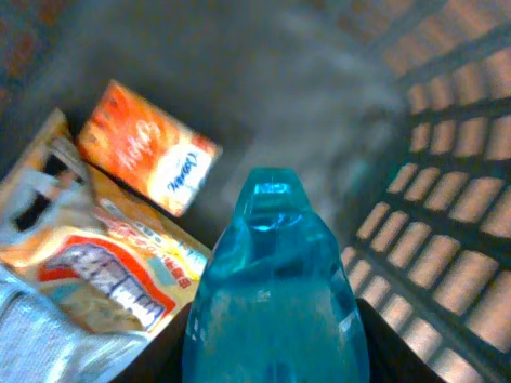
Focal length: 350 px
Determine the physical width of the snack bag located at (135,142). [millimetres] Answer in a sentence.
=> The breadth of the snack bag located at (135,142) is about 48 millimeters.
What's the real length of the snack bag located at (135,142), longest dimension in millimetres? Answer in a sentence.
=> The maximum extent of the snack bag located at (135,142) is roughly 76 millimeters.
Distance of the snack bag located at (135,142) from the lens in millimetres? Answer in a sentence.
=> Relative to the camera, the snack bag located at (135,142) sits at a depth of 212 millimeters.
